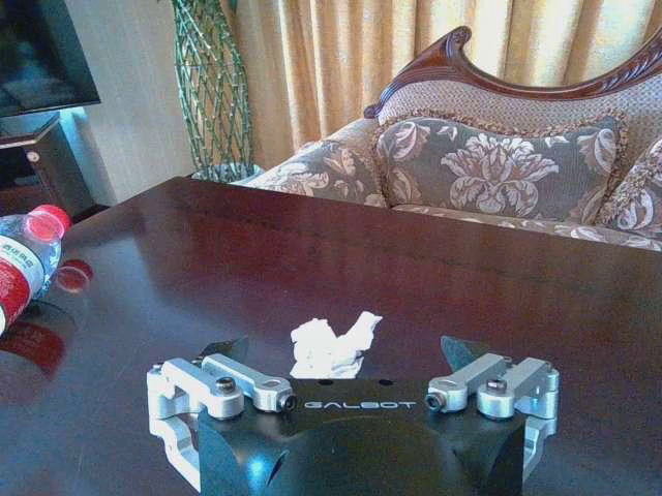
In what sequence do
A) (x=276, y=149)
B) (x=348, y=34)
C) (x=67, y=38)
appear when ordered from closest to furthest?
(x=67, y=38) < (x=348, y=34) < (x=276, y=149)

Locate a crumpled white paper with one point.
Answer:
(333, 346)

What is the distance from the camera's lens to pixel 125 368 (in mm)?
259

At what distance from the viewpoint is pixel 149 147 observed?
247.0 cm

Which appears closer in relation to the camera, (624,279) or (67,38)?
(624,279)

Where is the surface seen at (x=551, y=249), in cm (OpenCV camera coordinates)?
(18.1, -0.1, 32.4)

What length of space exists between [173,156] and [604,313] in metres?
2.722

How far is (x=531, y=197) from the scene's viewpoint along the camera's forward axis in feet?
3.823

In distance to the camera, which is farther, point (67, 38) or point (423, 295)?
point (67, 38)

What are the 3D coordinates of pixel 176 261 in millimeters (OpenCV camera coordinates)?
(-136, 10, 365)

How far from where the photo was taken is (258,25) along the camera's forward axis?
7.284 ft

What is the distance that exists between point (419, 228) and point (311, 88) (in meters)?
2.084

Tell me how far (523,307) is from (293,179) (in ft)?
2.961

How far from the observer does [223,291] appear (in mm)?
320

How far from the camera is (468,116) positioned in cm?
128.3

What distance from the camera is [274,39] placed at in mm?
2225

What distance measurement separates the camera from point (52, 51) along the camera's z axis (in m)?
1.726

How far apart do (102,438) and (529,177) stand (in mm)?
1219
